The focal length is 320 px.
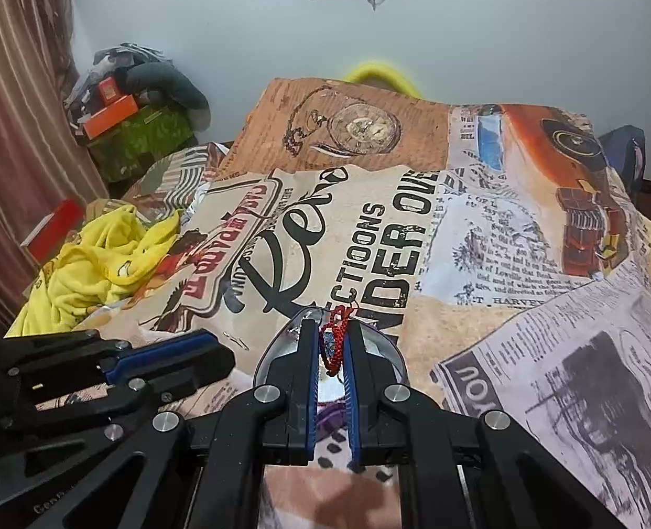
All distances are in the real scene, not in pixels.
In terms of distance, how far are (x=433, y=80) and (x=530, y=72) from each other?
1.415ft

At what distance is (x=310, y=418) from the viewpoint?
2.96 inches

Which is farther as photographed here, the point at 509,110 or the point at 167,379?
the point at 509,110

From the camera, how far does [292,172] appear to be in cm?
51.3

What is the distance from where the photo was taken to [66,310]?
0.456m

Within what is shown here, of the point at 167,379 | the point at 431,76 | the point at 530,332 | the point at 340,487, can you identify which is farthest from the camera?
the point at 431,76

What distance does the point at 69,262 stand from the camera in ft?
1.550

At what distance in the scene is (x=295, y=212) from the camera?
36.5 centimetres

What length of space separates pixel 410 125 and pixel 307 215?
1.096 ft

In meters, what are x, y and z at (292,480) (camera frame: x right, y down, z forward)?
(-0.020, 0.136, 0.170)

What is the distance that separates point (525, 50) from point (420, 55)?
0.450 meters

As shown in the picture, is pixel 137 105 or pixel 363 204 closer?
pixel 363 204

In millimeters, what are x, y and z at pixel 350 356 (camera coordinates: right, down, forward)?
(8, 29, 101)

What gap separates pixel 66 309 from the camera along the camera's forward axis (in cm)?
45.6

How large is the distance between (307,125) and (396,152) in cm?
17.2

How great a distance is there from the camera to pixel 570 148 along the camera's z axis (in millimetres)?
458

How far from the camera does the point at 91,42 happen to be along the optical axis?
49.91 inches
